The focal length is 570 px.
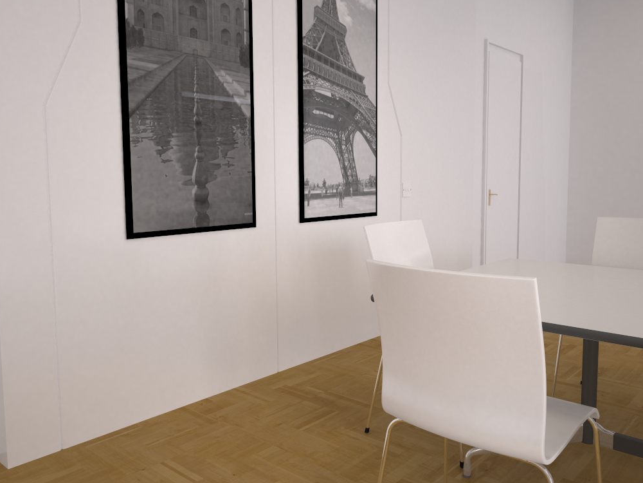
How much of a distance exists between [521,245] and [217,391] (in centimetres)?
442

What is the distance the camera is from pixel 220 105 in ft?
9.63

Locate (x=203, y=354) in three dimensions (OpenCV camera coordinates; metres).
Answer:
(-0.62, 0.59, 2.99)

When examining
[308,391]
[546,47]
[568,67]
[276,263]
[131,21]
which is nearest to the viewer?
[131,21]

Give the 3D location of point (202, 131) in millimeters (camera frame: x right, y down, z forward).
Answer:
(-601, -553, 2861)

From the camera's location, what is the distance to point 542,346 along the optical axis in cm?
133

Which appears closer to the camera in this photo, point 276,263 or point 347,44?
point 276,263

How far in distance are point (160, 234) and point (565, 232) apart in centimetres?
615

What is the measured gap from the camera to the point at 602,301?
6.45ft

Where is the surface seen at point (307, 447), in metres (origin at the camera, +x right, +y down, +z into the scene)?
(-0.06, 0.88, 2.46)

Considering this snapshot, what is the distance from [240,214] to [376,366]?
1269 mm

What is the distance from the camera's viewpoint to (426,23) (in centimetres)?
436

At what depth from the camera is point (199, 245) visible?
2.92m

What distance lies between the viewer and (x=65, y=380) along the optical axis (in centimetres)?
245

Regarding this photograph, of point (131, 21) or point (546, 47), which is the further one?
point (546, 47)

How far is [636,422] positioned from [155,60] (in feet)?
9.22

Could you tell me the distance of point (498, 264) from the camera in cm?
279

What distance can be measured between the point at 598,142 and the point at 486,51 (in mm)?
2584

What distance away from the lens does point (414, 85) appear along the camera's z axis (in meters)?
4.29

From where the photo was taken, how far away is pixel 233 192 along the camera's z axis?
3.04 m

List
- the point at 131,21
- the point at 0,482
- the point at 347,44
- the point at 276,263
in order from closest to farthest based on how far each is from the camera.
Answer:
the point at 0,482 → the point at 131,21 → the point at 276,263 → the point at 347,44

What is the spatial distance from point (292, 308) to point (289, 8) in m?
1.77
